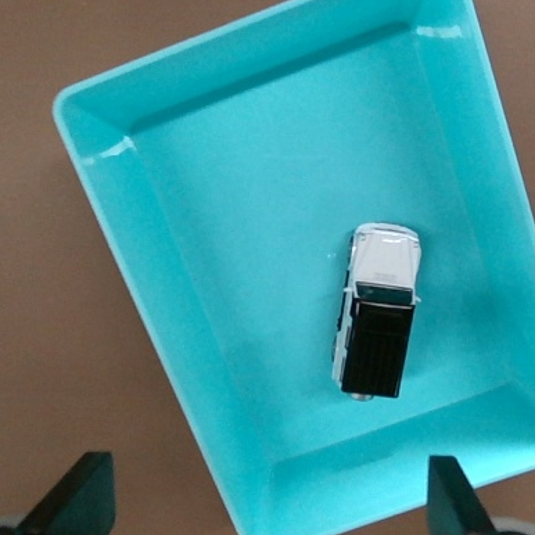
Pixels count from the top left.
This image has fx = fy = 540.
Along the approach vector, what's the offset from the TCP to the white jeep toy located at (380, 311), in cm? Digits only.
Answer:
21.5
Shift the hand to face the white jeep toy located at (380, 311): how much over and up or down, in cm? Digits only. Positive means right and down.
Answer:
[6.2, -0.8]
Robot, how far up or down in your own frame do you need to shift to line up with the turquoise bin located at (282, 35), in cm? Digits only. Positive means down.
Answer:
-18.6
How far is the turquoise bin located at (282, 35) beyond where the jaws currently end, along the gripper axis, in cm? Digits only.
Answer:
19.0
